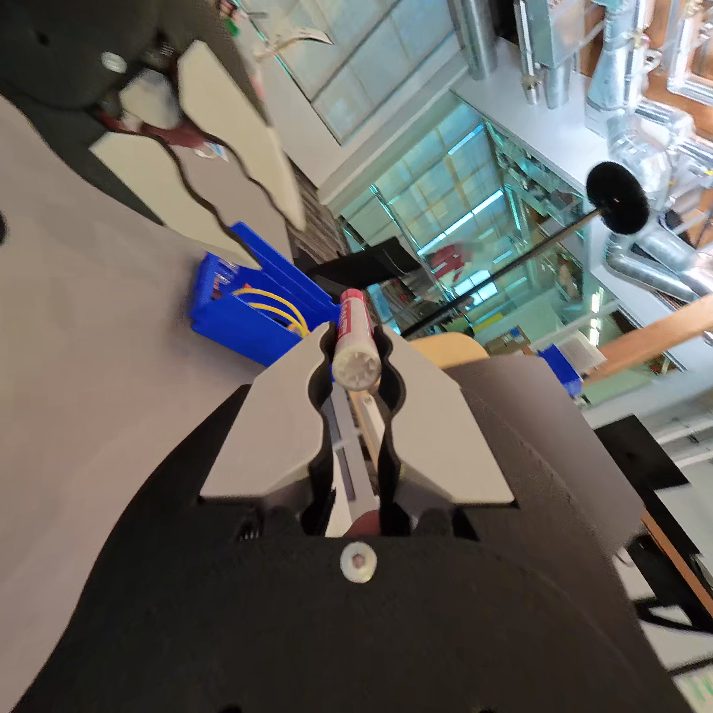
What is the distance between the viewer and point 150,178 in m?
0.153

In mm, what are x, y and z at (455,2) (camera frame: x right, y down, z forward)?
(1117, -3994, 3378)

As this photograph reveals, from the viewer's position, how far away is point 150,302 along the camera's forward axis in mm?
414

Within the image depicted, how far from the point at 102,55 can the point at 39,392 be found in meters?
0.279

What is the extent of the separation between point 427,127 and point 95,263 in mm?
5495

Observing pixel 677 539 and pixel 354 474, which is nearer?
pixel 354 474

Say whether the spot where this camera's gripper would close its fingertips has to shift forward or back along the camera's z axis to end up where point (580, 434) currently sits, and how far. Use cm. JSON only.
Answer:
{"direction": "forward", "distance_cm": 35.1}

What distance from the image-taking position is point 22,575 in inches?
8.23

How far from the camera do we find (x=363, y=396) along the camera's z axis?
0.380 metres

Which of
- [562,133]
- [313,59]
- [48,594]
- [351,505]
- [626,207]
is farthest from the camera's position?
[313,59]

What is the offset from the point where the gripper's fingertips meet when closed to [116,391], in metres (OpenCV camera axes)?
(-0.257, 0.053, 0.167)

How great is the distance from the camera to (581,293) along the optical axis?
4.509 meters

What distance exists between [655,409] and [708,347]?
0.731 m

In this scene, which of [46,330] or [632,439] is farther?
[632,439]

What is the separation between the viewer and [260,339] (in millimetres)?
477

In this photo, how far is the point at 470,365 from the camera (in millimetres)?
461

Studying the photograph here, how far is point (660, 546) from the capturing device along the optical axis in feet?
3.428

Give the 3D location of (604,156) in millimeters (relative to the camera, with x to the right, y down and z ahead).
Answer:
(2219, -1790, 2682)

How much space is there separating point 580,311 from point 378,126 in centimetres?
413.0

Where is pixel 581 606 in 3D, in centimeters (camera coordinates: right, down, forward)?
(3.6, 4.0, 4.8)

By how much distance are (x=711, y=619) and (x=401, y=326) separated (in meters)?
3.823

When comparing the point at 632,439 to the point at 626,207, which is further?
the point at 626,207

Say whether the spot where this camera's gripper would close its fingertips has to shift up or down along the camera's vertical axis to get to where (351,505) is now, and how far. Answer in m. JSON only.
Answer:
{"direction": "down", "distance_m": 0.278}

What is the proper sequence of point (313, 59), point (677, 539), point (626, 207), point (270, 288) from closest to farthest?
point (270, 288)
point (677, 539)
point (626, 207)
point (313, 59)

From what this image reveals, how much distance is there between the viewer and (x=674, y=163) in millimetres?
2303

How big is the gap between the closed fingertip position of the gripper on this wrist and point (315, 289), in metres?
0.534

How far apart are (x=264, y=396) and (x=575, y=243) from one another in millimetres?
4887
